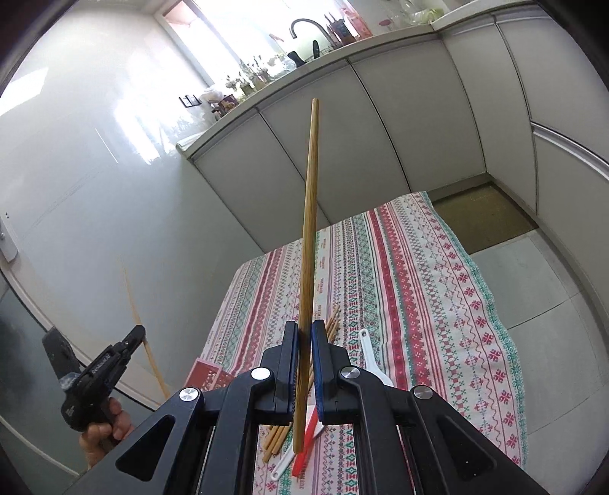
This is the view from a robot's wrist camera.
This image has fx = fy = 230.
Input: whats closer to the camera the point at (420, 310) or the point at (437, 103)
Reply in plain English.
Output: Pretty sure it's the point at (420, 310).
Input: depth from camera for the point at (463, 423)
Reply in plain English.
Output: Around 47 mm.
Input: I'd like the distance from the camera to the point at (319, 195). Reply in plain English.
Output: Somewhere near 999 mm.
